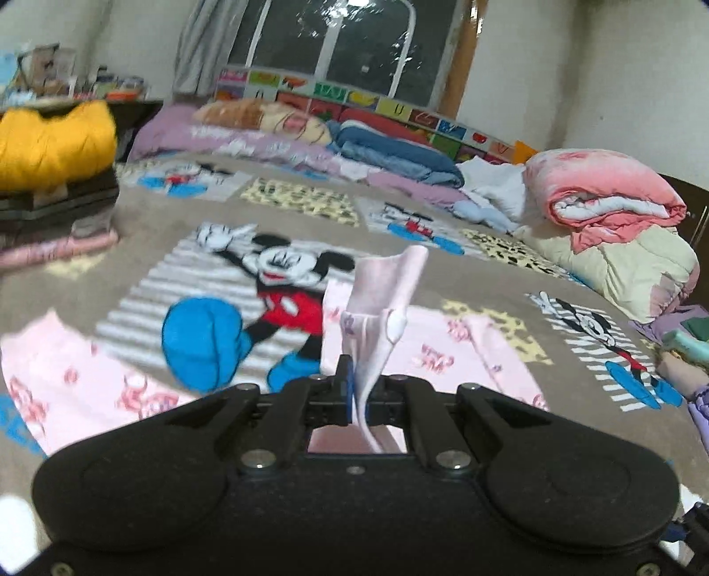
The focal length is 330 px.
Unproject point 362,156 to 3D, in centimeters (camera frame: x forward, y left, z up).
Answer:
(122.7, -2.2, 50.2)

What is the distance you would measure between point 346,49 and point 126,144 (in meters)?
1.223

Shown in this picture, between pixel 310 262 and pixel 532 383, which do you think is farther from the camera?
pixel 310 262

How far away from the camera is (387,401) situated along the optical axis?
0.341 ft

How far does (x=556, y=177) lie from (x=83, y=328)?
122.3cm

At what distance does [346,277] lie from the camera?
0.442 m

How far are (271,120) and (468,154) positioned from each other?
3.627ft

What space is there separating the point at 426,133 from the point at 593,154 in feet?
3.048

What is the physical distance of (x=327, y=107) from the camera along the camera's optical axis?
4.999 ft

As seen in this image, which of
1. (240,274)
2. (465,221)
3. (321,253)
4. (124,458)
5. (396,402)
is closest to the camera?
(124,458)

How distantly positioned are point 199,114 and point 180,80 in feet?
1.228

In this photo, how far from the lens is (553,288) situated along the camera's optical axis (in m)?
0.689

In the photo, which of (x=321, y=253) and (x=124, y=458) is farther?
(x=321, y=253)

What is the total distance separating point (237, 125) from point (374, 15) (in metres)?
1.006

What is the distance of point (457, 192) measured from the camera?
1310 millimetres

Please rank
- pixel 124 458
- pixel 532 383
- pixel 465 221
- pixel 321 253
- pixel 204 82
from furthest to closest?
pixel 204 82
pixel 465 221
pixel 321 253
pixel 532 383
pixel 124 458

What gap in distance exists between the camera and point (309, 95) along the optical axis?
58.43 inches

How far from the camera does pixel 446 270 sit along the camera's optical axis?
57.9 centimetres

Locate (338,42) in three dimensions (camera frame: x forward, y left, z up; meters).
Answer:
(1.410, 0.098, 1.289)

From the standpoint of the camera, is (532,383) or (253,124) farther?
(253,124)

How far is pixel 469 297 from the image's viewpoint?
0.503 m

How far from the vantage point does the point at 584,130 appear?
145.7 centimetres

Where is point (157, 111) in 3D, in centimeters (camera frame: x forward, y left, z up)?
(136.1, 108.0, 93.5)
